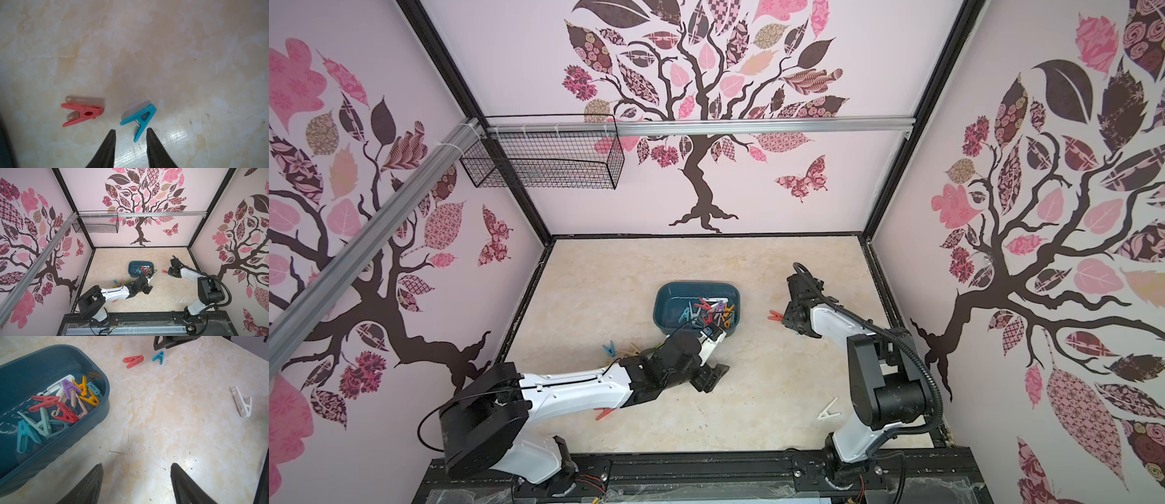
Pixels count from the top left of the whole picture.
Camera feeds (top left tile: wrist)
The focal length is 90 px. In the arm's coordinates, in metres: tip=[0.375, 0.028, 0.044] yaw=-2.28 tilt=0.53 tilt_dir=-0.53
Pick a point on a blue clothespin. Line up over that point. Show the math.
Blue clothespin: at (139, 119)
Where the gripper would land: (134, 122)
Gap right in the picture ≈ 0.007 m
Gap up in the picture ≈ 0.007 m
Picture right, in the arm's axes = (cos(yaw), sin(yaw)) = (cos(-2.28), sin(-2.28)) = (-0.651, -0.759)
Picture up, in the arm's axes = (-sin(yaw), cos(yaw)) = (0.759, -0.651)
Move = gap right × picture right + gap up × picture up = 0.007 × (-0.651, -0.759) + 0.007 × (0.759, -0.651) = (0.001, -0.010) m
Target = tip + move = (0.375, 0.028) + (0.001, -0.010) = (0.376, 0.018) m
Length of the move = √(0.001² + (-0.010)²) = 0.010 m
Lined up to begin with (within 0.02 m)? 0.010 < 0.02, so yes
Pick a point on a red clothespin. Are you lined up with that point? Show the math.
Red clothespin: at (82, 113)
Where the gripper would land: (134, 122)
Gap right in the picture ≈ -0.069 m
Gap up in the picture ≈ 0.012 m
Picture right, in the arm's axes = (cos(yaw), sin(yaw)) = (cos(-2.28), sin(-2.28)) = (-0.651, -0.759)
Picture up, in the arm's axes = (-sin(yaw), cos(yaw)) = (0.759, -0.651)
Move = gap right × picture right + gap up × picture up = -0.069 × (-0.651, -0.759) + 0.012 × (0.759, -0.651) = (0.054, 0.045) m
Target = tip + move = (0.375, 0.028) + (0.054, 0.045) = (0.429, 0.073) m
Length of the move = √(0.054² + 0.045²) = 0.070 m
Lined up (within 0.02 m)? 0.070 ≥ 0.02, so no
